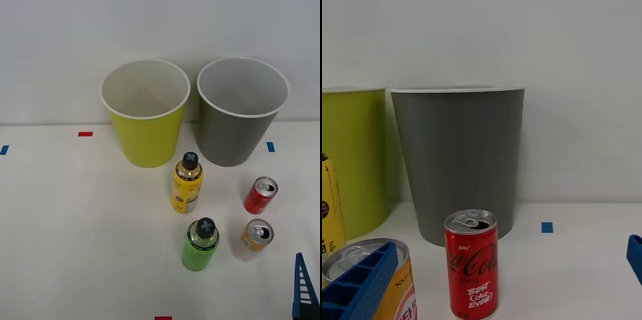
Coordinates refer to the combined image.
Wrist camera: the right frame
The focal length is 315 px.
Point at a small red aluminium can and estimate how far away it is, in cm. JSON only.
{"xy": [471, 266], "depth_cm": 30.3}
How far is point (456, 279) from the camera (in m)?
0.311
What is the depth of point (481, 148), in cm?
42.3
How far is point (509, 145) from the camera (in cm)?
45.4
